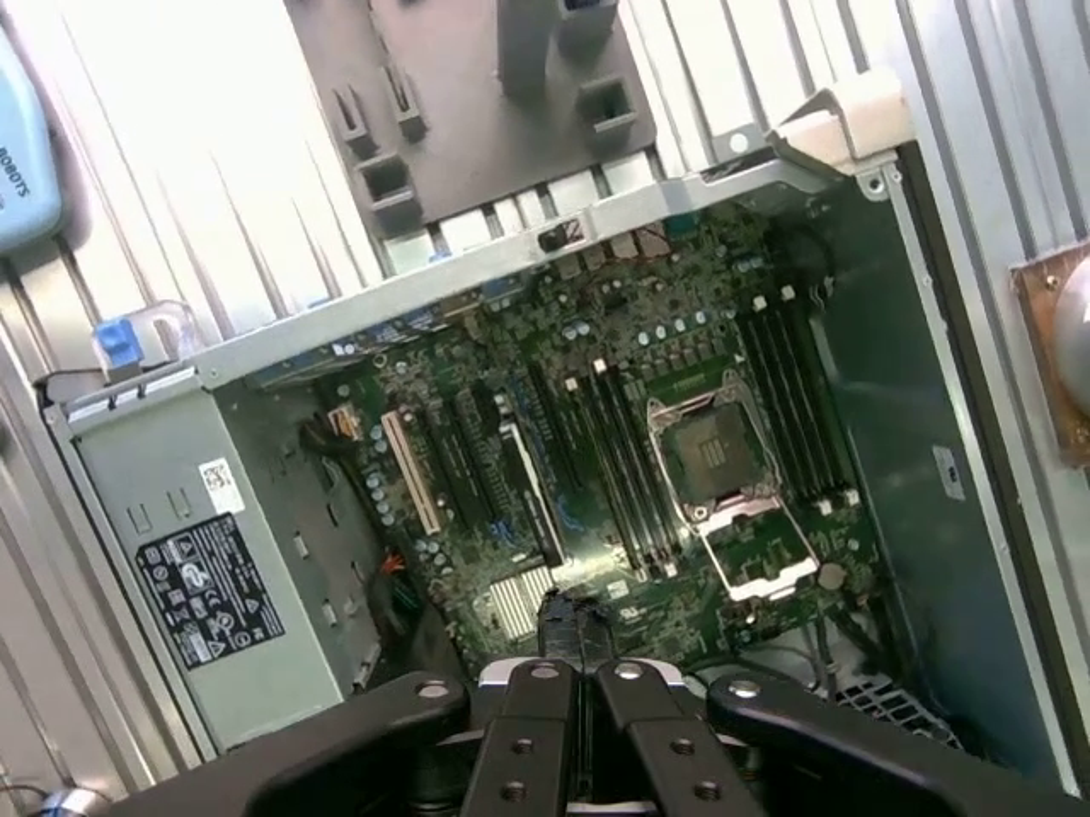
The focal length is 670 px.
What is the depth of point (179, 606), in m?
0.310
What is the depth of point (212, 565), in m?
0.309
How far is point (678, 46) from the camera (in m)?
0.457
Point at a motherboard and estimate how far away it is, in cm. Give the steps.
Position in the image: (607, 426)
Endpoints: (387, 549), (827, 389)
Apparent span = √((827 − 387)² + (549 − 389)²) = 468 px
Real span ≈ 31.7 cm
Distance = focal length × real span ÷ apparent span = 670 × 31.7 ÷ 468 = 45.4 cm
